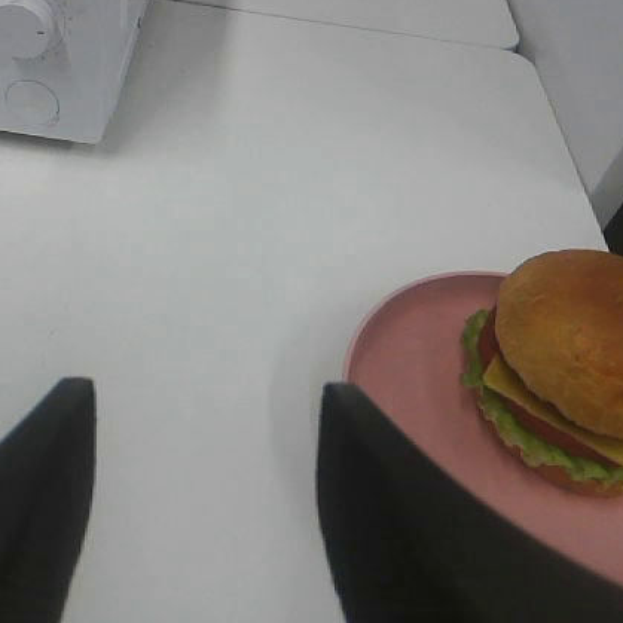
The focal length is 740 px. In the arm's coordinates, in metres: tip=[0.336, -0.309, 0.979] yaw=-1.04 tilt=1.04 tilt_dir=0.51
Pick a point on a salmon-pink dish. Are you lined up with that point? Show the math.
Salmon-pink dish: at (408, 356)
Spot straight below the gripper: below the image
Gap right in the image ≈ 0.124 m
Gap up in the image ≈ 0.154 m
Image right, in the arm's axes = (cos(yaw), sin(yaw)) = (cos(-1.04), sin(-1.04)) = (0.506, -0.862)
Image up, in the arm's axes = (-sin(yaw), cos(yaw)) = (0.862, 0.506)
Move = gap right × image right + gap up × image up = 0.124 × (0.506, -0.862) + 0.154 × (0.862, 0.506) = (0.195, -0.029) m
Goal = tip + move = (0.336, -0.309) + (0.195, -0.029) = (0.531, -0.338) m
Length of the move = √(0.195² + (-0.029)²) = 0.197 m
Lined up (within 0.02 m)? 0.197 ≥ 0.02, so no
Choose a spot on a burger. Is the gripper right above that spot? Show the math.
Burger: at (594, 335)
Spot straight below the gripper: below the image
Gap right in the image ≈ 0.178 m
Gap up in the image ≈ 0.121 m
Image right, in the arm's axes = (cos(yaw), sin(yaw)) = (cos(-1.04), sin(-1.04)) = (0.506, -0.862)
Image up, in the arm's axes = (-sin(yaw), cos(yaw)) = (0.862, 0.506)
Move = gap right × image right + gap up × image up = 0.178 × (0.506, -0.862) + 0.121 × (0.862, 0.506) = (0.194, -0.092) m
Goal = tip + move = (0.336, -0.309) + (0.194, -0.092) = (0.530, -0.401) m
Length of the move = √(0.194² + (-0.092)²) = 0.215 m
Lined up (within 0.02 m)? 0.215 ≥ 0.02, so no
